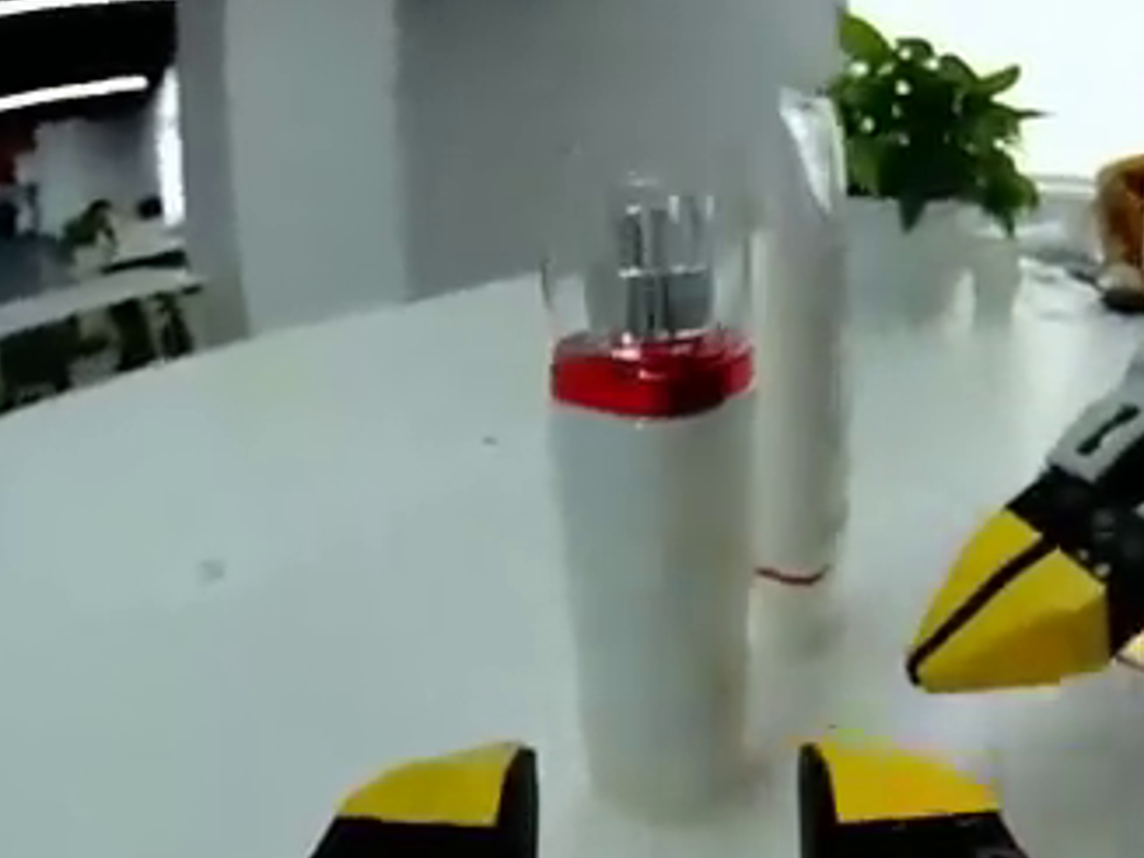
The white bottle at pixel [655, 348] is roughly 4.3 centimetres across.
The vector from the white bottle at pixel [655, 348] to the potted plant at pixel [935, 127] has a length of 81.2 centimetres.
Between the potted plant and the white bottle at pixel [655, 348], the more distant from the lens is the potted plant.
